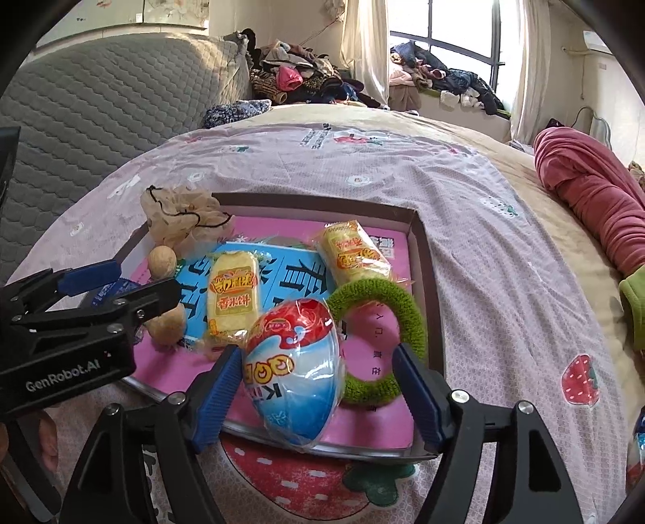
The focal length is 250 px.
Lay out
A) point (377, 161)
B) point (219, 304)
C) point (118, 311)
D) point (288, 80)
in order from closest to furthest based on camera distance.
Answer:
point (118, 311) < point (219, 304) < point (377, 161) < point (288, 80)

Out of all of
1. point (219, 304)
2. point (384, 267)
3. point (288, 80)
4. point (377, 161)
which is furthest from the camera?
point (288, 80)

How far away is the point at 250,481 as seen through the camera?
10.4 cm

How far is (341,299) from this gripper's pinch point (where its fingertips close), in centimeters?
3.8

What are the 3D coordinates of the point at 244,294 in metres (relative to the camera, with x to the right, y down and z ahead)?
(-0.052, 0.009, 0.164)

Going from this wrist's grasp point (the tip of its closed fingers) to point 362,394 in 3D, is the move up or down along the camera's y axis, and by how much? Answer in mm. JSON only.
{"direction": "down", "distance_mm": 27}

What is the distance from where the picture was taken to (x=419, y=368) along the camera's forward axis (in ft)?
0.297

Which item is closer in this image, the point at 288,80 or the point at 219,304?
the point at 219,304

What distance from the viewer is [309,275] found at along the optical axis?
21.2 centimetres

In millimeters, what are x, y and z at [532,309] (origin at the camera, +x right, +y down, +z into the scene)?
(211, 28, 178)

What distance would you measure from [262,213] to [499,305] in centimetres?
26.5

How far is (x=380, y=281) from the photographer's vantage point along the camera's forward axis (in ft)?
0.496

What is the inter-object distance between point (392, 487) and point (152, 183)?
554mm

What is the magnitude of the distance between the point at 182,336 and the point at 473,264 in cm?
27.5

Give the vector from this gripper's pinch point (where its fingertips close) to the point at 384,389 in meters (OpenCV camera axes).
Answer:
(0.035, 0.024, -0.002)

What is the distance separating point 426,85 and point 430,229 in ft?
8.147

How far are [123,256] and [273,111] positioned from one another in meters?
1.165

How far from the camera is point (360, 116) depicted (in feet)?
2.869

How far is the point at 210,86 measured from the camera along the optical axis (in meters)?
0.814

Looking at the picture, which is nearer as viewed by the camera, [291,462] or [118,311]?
[118,311]

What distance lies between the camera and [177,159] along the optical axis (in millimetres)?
453

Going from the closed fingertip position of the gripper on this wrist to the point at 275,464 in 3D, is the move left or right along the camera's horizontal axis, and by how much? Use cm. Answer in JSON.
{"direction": "left", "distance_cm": 2.7}

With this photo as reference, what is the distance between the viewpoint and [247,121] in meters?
0.824

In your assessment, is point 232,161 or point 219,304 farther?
point 232,161

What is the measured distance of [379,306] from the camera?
18.9 cm

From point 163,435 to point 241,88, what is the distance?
1608mm

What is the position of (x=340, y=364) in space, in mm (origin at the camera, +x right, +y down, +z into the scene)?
(9, 39, 112)
